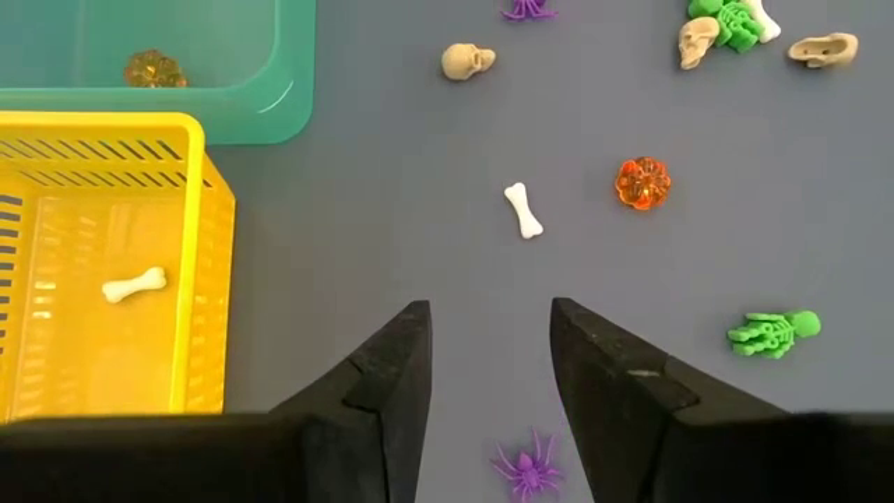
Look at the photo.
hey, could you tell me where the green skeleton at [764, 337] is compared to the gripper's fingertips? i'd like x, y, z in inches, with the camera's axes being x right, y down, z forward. (5.0, 0.7, 3.3)
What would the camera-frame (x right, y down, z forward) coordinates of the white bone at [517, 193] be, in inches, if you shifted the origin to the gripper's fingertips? (0.9, -1.7, 3.8)
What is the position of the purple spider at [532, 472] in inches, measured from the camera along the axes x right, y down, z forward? (1.5, 3.7, 7.5)
